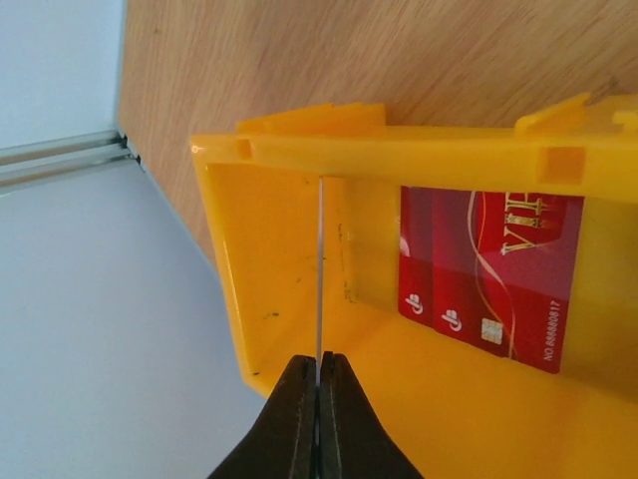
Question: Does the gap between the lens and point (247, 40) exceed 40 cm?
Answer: no

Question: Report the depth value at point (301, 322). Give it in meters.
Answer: 0.195 m

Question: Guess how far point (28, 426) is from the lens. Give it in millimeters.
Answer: 295 mm

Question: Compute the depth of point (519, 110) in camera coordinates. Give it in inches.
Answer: 5.4 in

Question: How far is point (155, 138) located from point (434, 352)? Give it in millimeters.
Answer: 290 mm

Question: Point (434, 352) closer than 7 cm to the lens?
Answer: no

